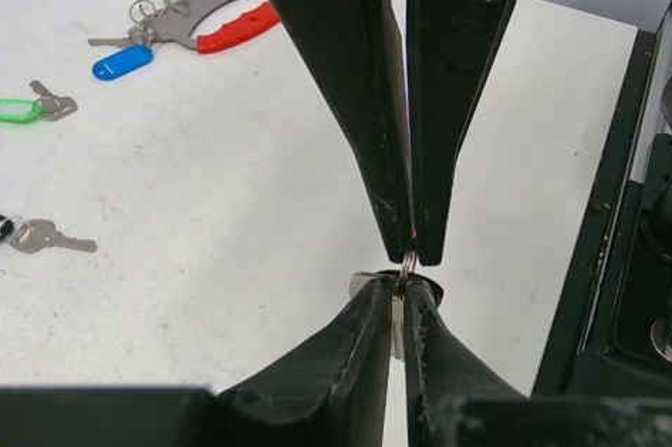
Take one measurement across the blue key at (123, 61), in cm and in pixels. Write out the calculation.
Real size ≈ 4.8 cm
Edges: (94, 75), (150, 50)
Size in pixels = √((150 − 94)² + (75 − 50)²) = 61 px
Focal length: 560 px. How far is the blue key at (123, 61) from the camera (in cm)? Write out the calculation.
Depth = focal length × real size / size in pixels = 560 × 4.8 / 61 = 44.1 cm
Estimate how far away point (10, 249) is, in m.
0.344
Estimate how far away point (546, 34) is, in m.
0.513
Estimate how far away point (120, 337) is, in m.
0.315
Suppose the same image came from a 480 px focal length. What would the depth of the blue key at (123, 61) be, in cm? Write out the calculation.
Depth = focal length × real size / size in pixels = 480 × 4.8 / 61 = 37.8 cm
